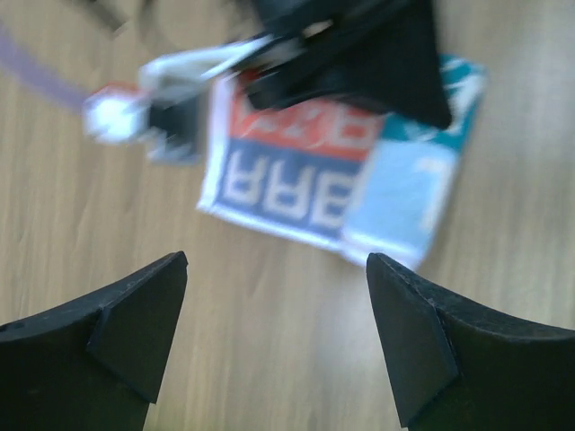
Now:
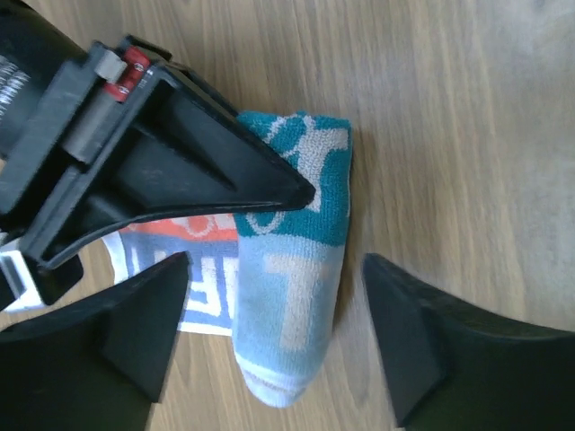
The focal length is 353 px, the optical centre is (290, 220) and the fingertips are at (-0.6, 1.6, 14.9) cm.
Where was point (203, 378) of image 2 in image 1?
[270, 287]
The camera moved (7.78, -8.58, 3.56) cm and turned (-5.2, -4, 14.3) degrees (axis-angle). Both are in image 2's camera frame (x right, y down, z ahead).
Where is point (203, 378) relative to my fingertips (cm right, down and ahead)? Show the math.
In image 1: (270, 287)
Lens distortion: small
Without the rotation = (270, 287) rotated by (5.2, 4, -14.3) degrees = (308, 254)
Disparity in y = 254 - 378 = -124 px
Pixels from centre = 254 - 220 = 34 px
Depth = (focal length * move down - pixels from centre * move ahead) / disparity = (353 * (-8.58) - 34 * 3.56) / (-124) = (-3028.74 - 121.04) / (-124) = -3149.78 / (-124) = 25.4 cm
Right of the camera = (x - centre x) * depth / focal length = (203 - 290) * 25.4 / 353 = -6.3 cm
Down from the camera = (y - centre y) * depth / focal length = (378 - 220) * 25.4 / 353 = 11.4 cm
From the fingertips = (right, down, depth) - fingertips = (-6.3, 11.4, 25.4) - (-0.6, 1.6, 14.9) = (-5.7, 9.8, 10.5) cm
Would the fingertips close on that exact spot? no
